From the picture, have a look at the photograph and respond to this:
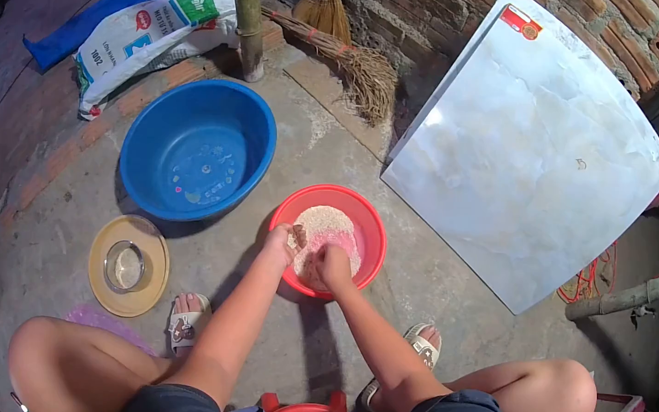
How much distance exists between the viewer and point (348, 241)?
71.3 centimetres

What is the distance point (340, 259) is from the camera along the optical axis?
0.552 m

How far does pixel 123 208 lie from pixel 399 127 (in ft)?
2.843

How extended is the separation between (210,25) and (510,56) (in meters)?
0.897

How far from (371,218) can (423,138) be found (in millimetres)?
245

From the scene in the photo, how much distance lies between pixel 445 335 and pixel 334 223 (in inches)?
16.54

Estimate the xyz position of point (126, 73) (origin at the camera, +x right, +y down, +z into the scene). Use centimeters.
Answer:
(-65.5, -42.1, 66.6)

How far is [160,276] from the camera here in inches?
23.62

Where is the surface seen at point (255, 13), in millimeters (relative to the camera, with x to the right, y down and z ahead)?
(-194, -497, 596)

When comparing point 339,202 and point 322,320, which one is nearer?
point 322,320

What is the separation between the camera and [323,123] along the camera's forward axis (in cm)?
83.6

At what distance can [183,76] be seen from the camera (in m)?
0.766

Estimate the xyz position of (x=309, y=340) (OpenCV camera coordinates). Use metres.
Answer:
(-0.046, 0.316, 0.614)

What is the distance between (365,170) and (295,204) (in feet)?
0.822

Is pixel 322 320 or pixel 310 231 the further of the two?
pixel 310 231

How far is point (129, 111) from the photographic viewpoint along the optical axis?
2.281 ft

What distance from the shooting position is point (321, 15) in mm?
870

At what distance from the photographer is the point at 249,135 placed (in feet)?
2.557

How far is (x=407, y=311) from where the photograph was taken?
2.169 ft

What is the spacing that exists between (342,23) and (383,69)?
0.253 metres
